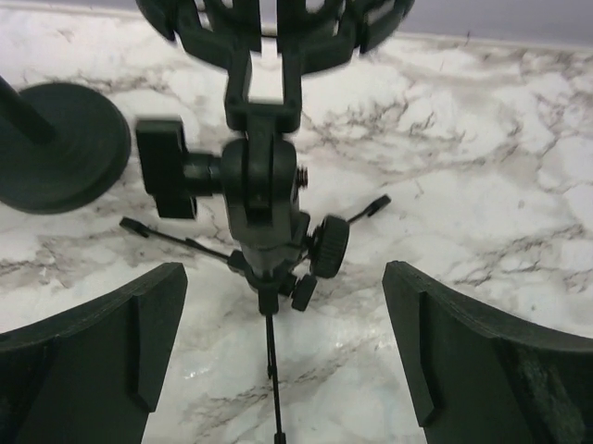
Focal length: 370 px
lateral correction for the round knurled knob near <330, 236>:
right
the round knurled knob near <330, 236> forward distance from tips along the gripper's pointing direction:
32 mm
